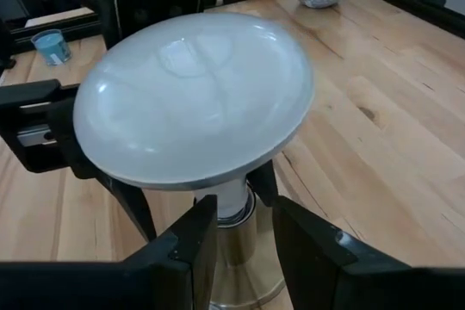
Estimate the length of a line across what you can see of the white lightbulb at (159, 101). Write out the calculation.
Physical size ≈ 9.5 cm
Edges: (75, 101), (311, 101)
Apparent size = 311 - 75 = 236 px
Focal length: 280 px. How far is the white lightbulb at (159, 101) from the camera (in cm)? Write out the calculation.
Depth = focal length × physical size / apparent size = 280 × 9.5 / 236 = 11.3 cm
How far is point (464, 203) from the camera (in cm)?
24.3
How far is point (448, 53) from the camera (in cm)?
39.3
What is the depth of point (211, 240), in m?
0.082
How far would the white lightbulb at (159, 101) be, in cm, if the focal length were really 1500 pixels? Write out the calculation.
Depth = focal length × physical size / apparent size = 1500 × 9.5 / 236 = 60.4 cm
